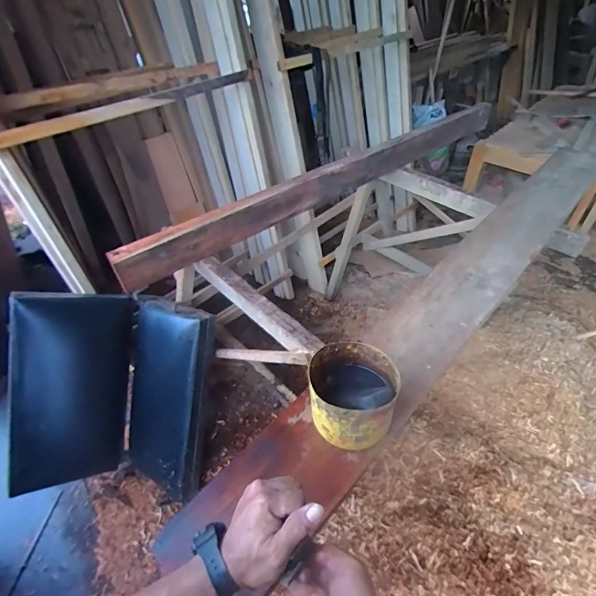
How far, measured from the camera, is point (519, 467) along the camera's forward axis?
4.423ft

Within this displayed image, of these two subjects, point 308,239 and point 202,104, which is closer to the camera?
point 202,104

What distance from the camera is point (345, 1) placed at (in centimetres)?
207.5

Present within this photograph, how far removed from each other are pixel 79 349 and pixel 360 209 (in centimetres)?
147.8

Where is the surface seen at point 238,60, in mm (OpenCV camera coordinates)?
(-242, -967, 1461)

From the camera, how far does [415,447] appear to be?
4.497ft

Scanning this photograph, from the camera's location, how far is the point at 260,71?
1676 mm

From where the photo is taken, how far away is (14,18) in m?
1.604

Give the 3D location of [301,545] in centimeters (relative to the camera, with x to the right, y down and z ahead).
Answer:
(0.3, 27.1, 39.3)

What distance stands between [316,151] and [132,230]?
4.365 ft

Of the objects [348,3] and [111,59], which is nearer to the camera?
[111,59]

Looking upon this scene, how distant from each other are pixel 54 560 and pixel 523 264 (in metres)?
2.038

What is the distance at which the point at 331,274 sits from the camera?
2.208 meters

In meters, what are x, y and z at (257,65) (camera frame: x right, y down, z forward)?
(-0.190, -1.093, 1.683)

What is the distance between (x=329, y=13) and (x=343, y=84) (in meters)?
0.382

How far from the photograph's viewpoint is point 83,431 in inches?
59.66

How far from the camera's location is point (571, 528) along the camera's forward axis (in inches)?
48.81

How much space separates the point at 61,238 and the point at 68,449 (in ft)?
2.832

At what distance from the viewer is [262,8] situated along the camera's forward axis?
1.468 meters

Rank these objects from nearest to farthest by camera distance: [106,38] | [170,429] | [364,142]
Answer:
[170,429]
[106,38]
[364,142]

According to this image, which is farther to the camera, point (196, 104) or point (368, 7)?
point (368, 7)

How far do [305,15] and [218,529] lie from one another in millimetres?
2842

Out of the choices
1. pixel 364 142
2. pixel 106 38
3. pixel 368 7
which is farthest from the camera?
pixel 364 142
